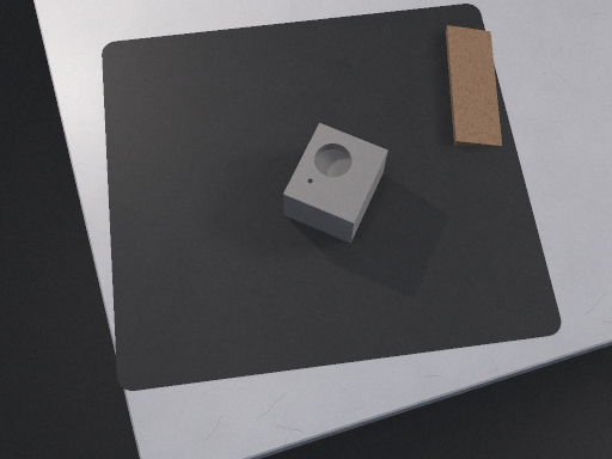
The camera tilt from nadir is 22 degrees.
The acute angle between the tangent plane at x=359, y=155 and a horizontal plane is 0 degrees.
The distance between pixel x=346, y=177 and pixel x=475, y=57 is 25 cm.
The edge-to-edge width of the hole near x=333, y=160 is 4 cm.
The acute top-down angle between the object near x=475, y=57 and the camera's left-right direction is 90 degrees.
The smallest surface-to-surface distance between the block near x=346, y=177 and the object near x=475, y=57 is 9 cm.
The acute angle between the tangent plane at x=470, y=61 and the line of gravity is 78 degrees.
